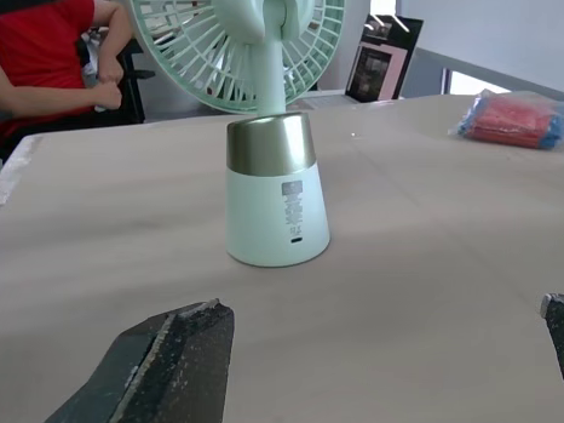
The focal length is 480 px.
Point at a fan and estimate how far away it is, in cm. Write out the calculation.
Location: (246, 44)
Edge pixels: (143, 46), (337, 46)
Size in pixels = 337 - 143 = 194 px
True size ≈ 12.6 cm
Distance from the camera = focal length × true size / size in pixels = 480 × 12.6 / 194 = 31.2 cm
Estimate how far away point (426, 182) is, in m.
0.473
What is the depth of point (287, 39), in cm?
29.2
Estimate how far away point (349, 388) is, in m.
0.243
